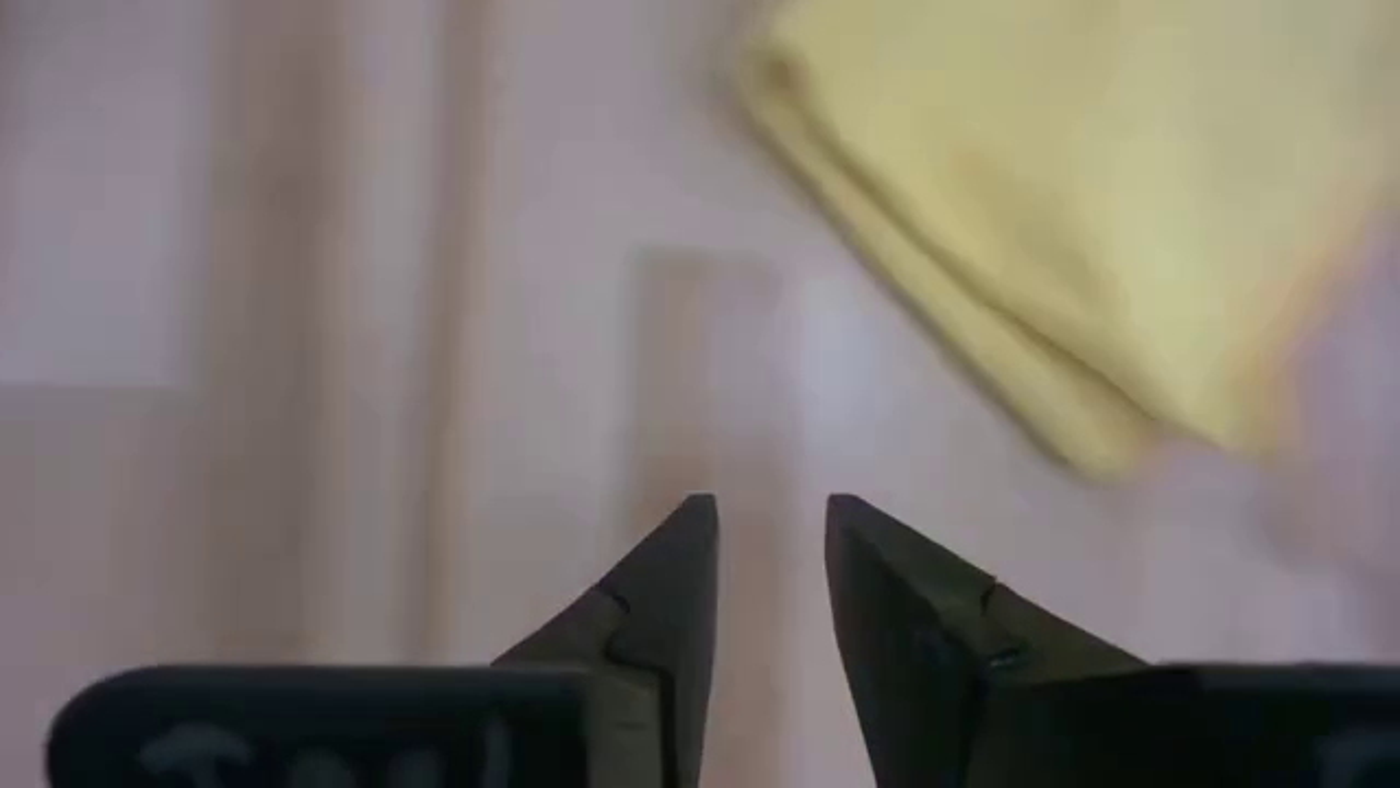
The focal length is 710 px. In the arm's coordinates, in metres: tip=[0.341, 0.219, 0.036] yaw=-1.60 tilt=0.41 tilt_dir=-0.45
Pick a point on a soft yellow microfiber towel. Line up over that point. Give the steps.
Soft yellow microfiber towel: at (1101, 165)
Going straight down, the gripper lands at: (704, 479)
Error right in the image ≈ 0.111 m
Error up in the image ≈ 0.084 m
Image right, in the arm's axes = (cos(yaw), sin(yaw)) = (cos(-1.60), sin(-1.60)) = (-0.029, -1.000)
Image up, in the arm's axes = (-sin(yaw), cos(yaw)) = (1.000, -0.029)
Move = error right × image right + error up × image up = 0.111 × (-0.029, -1.000) + 0.084 × (1.000, -0.029) = (0.081, -0.113) m
Target = tip + move = (0.341, 0.219) + (0.081, -0.113) = (0.422, 0.106) m
Distance to move = √(0.081² + (-0.113)²) = 0.139 m
Lined up already (within 0.02 m)? 0.139 ≥ 0.02, so no
